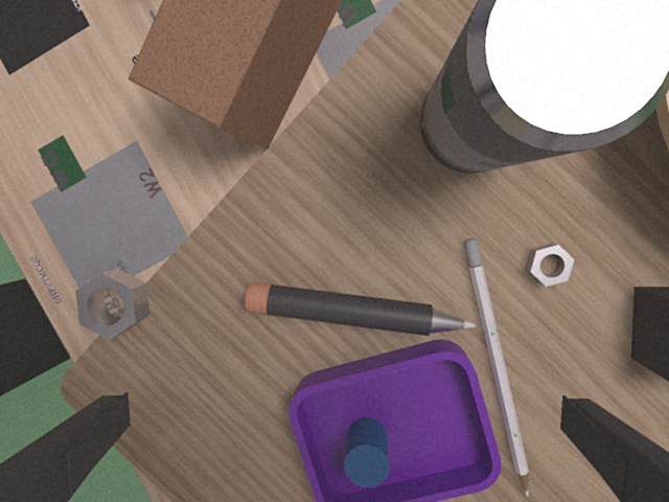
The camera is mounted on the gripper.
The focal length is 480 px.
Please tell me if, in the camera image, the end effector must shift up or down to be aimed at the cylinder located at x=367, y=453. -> Down.
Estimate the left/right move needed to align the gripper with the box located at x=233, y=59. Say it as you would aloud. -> Four centimetres to the left.
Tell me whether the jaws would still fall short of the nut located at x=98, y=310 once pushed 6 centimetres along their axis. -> Yes.
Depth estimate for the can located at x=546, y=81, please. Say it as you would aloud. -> Twelve centimetres.
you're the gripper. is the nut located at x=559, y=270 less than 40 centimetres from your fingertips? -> Yes.
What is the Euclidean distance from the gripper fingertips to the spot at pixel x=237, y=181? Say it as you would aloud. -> Seventeen centimetres.
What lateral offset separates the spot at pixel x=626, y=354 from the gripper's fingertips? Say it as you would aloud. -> Fifteen centimetres to the right.
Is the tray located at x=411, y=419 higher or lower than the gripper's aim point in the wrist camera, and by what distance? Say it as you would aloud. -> Eight centimetres down.
